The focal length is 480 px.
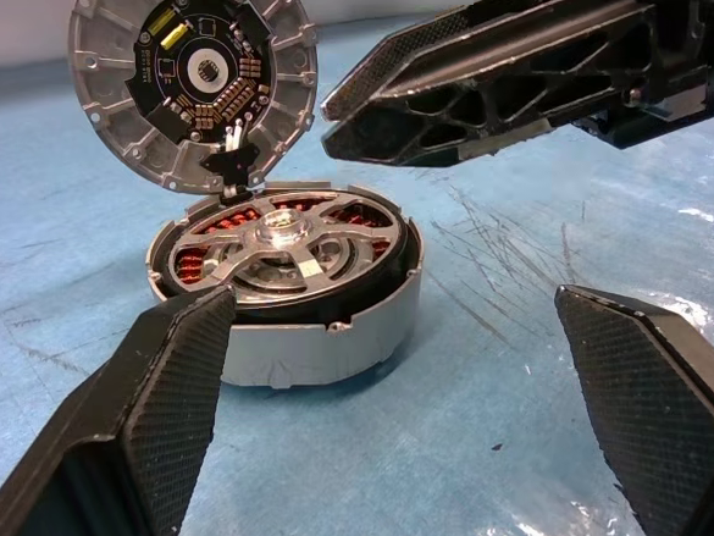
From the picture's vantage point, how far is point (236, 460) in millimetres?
138

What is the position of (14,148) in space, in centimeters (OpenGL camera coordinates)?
(-24.4, 8.5, -33.4)

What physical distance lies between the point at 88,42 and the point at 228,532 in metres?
0.151

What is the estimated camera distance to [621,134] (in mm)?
129

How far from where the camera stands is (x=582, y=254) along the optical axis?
22.8cm

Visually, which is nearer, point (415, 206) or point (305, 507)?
point (305, 507)

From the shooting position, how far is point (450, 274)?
21.4 centimetres

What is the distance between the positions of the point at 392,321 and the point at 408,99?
7.0cm

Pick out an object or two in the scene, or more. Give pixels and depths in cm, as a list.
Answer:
- motor housing (321,340): 13.7 cm
- spoked rotor (287,241): 16.4 cm

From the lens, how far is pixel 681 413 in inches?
2.58

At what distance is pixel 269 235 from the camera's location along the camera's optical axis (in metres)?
0.166

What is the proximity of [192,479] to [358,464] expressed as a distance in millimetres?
68

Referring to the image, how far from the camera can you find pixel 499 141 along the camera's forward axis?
0.394 feet

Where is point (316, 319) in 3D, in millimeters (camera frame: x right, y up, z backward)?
(-12, -15, -143)

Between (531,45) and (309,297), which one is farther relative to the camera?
(309,297)

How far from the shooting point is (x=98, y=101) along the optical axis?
156mm

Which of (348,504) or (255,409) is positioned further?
(255,409)

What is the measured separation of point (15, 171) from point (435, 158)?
29.9 centimetres
